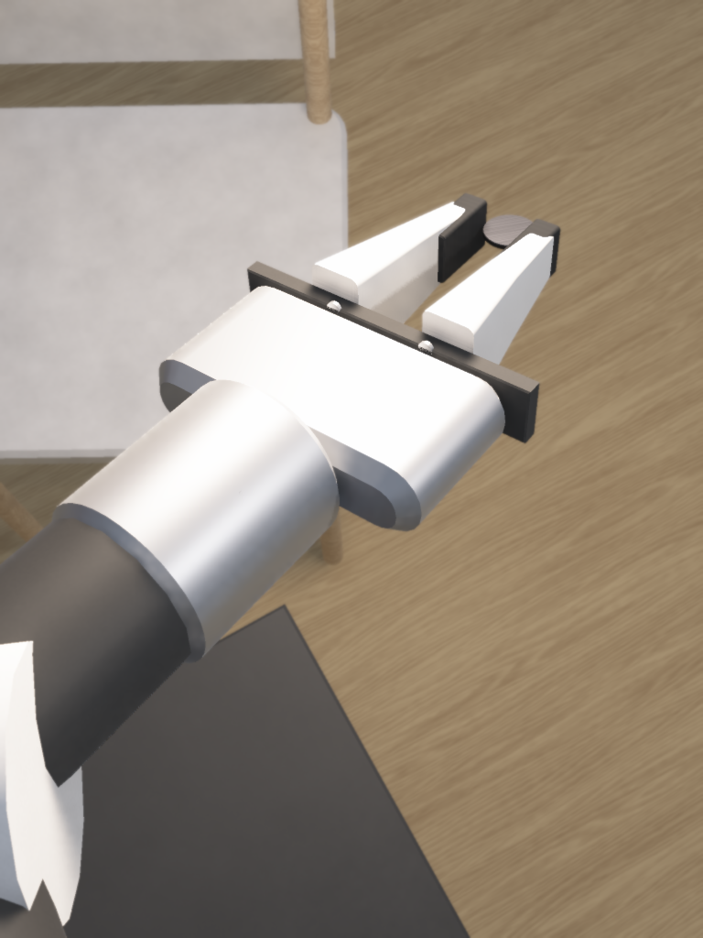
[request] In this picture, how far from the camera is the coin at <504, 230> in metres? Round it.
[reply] Roughly 0.4 meters.
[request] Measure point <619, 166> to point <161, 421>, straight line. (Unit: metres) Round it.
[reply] Roughly 1.6 meters.
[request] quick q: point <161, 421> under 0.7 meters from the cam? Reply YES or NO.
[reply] YES.
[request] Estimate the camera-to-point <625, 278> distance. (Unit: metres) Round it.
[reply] Roughly 1.7 meters.
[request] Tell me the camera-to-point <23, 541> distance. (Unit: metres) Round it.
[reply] Roughly 1.6 meters.
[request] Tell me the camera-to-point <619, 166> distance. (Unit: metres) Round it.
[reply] Roughly 1.8 meters.
